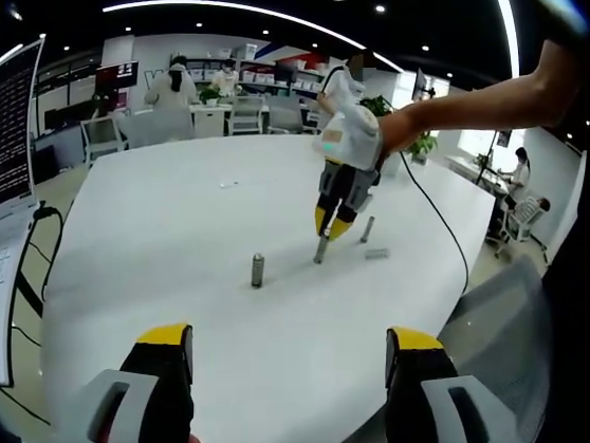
[request] How far back from the lens is the surface at (317, 257)?
A. 37 centimetres
B. 72 centimetres
[reply] A.
[request] How much farther from the camera is the surface at (287, 63) than the surface at (330, 297)?
A. 77 centimetres
B. 155 centimetres
C. 38 centimetres
D. 315 centimetres
[reply] D.
[request] Going by depth from the camera, is the surface at (467, 250) the nearer one relative to the surface at (370, 223)?
A. Yes
B. No
[reply] B.
[request] How far is the surface at (375, 403) from me, looking through this camera?
A. 40 centimetres
B. 18 centimetres
C. 87 centimetres
D. 8 centimetres
[reply] B.
[request] Is the surface at (460, 188) at less than 210 centimetres from the camera?
A. No
B. Yes
[reply] B.
[request] Could you work out the distance between the surface at (330, 297) and the surface at (375, 403)?
A. 33 centimetres
B. 17 centimetres
[reply] B.
